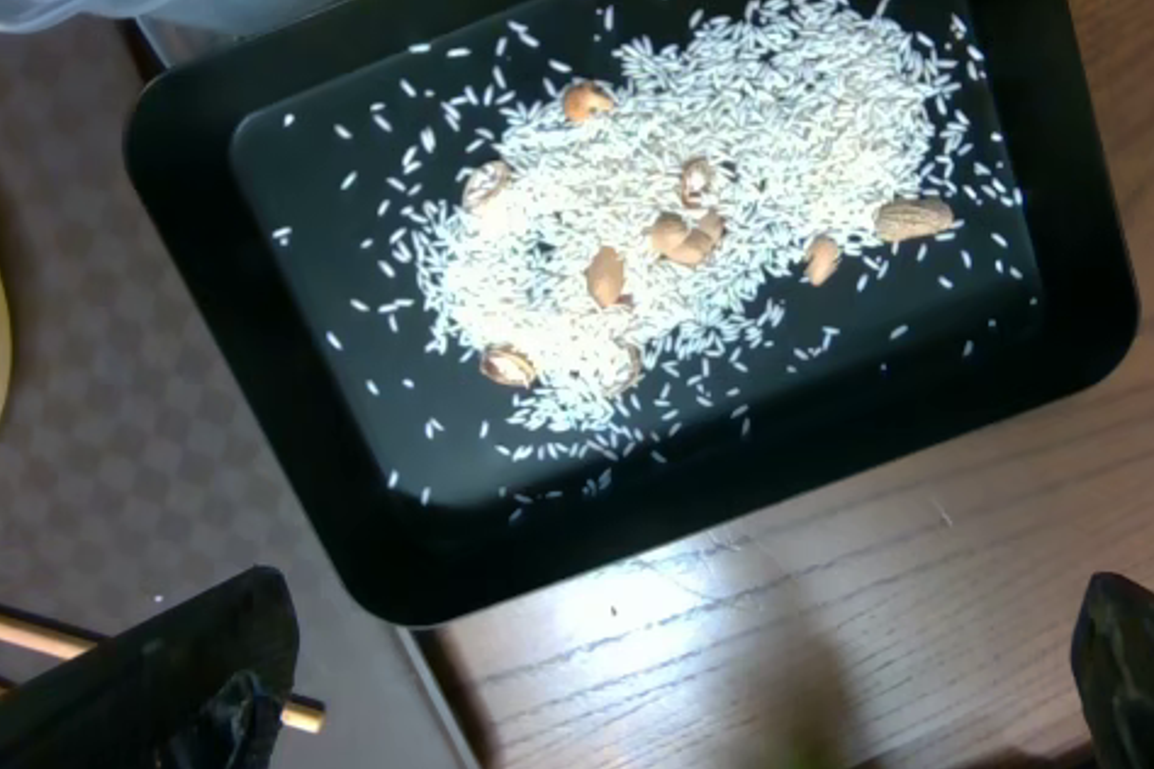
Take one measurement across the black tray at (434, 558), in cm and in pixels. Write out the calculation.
Actual size ≈ 27.5 cm
Opposite edges: (232, 363), (1075, 54)
Apparent size = √((1075 − 232)² + (363 − 54)²) = 898 px
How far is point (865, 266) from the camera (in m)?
0.281
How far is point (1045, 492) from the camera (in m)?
0.308
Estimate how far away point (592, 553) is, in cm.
27.3
